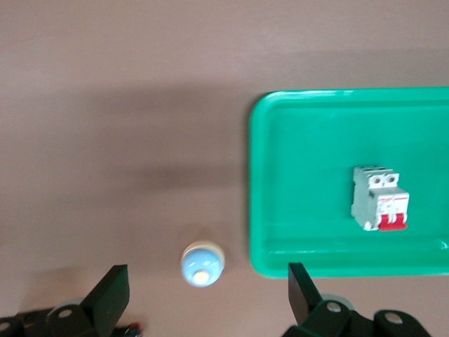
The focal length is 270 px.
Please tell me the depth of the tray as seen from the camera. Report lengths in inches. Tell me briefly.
Close to 14.7in.

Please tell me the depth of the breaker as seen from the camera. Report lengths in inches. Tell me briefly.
Close to 12.4in.

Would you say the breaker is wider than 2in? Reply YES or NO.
YES

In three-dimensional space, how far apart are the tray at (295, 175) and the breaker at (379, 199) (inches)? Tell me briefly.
About 4.2in apart.

